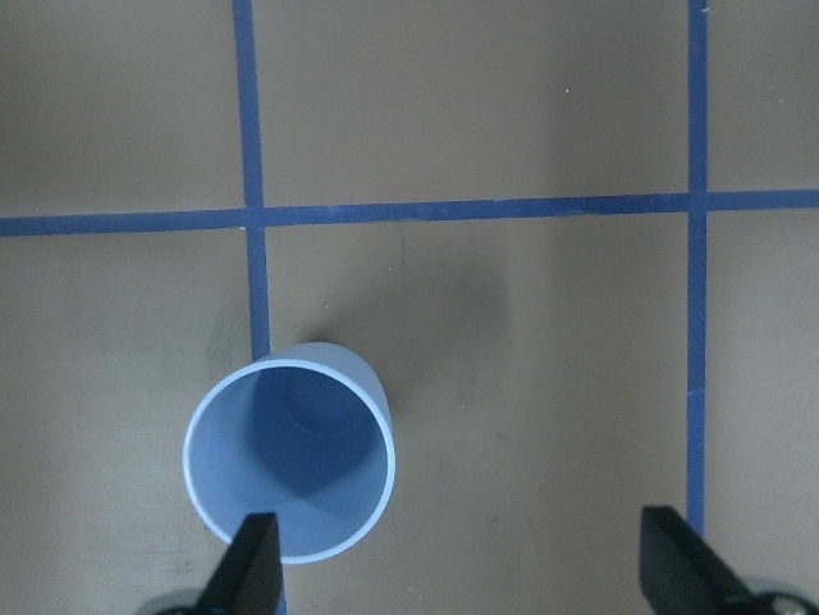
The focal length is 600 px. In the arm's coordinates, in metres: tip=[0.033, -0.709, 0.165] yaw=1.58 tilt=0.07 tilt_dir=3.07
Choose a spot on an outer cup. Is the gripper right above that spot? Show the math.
Outer cup: at (288, 438)
Spot straight below the gripper: (433, 401)
Error right in the image ≈ -0.076 m
Error up in the image ≈ -0.014 m
Image right, in the arm's axes = (cos(yaw), sin(yaw)) = (cos(1.58), sin(1.58)) = (-0.009, 1.000)
Image up, in the arm's axes = (-sin(yaw), cos(yaw)) = (-1.000, -0.009)
Move = error right × image right + error up × image up = -0.076 × (-0.009, 1.000) + (-0.014) × (-1.000, -0.009) = (0.015, -0.076) m
Goal = tip + move = (0.033, -0.709) + (0.015, -0.076) = (0.048, -0.785) m
Distance to move = √(0.015² + (-0.076)²) = 0.077 m
Lined up (within 0.02 m)? 0.077 ≥ 0.02, so no
